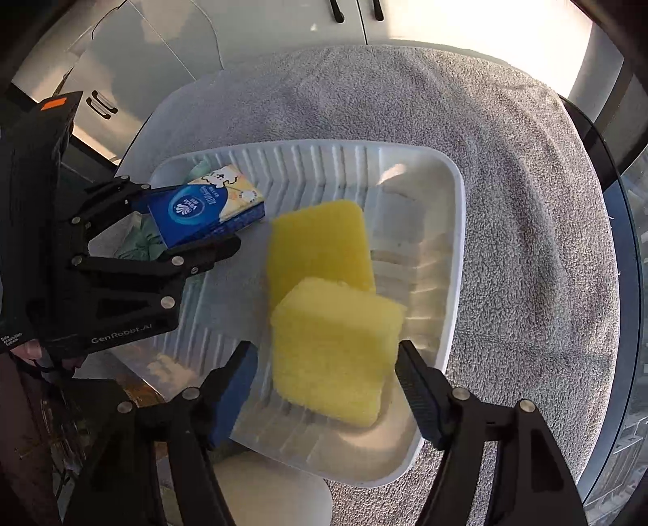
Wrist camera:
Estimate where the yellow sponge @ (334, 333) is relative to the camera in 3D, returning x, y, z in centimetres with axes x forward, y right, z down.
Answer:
(9.9, 0.4, 2.1)
